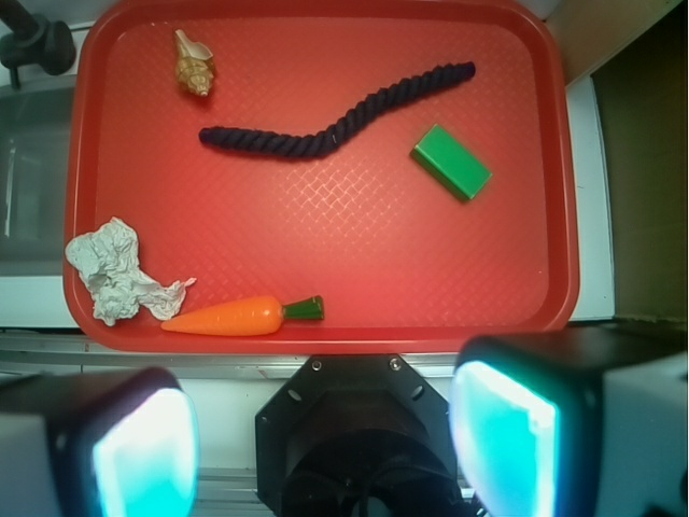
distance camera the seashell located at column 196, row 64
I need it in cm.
25.9 cm.

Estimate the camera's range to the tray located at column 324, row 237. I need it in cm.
28.4 cm.

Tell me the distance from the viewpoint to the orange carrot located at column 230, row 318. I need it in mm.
264 mm.

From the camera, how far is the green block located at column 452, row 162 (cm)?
27.6 cm.

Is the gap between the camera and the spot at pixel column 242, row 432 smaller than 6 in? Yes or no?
No.

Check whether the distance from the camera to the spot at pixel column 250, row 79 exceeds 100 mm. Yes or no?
Yes.

